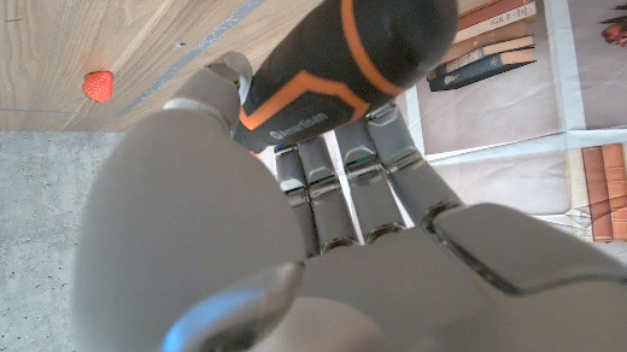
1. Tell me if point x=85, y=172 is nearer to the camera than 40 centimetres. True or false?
False.
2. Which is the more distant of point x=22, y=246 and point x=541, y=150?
It's point x=22, y=246.
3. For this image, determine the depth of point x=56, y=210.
It's 67 centimetres away.
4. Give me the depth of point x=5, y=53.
Its depth is about 29 centimetres.
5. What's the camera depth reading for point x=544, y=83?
37 centimetres, roughly.
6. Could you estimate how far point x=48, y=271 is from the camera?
Depth: 66 centimetres.
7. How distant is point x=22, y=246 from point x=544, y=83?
About 111 centimetres apart.
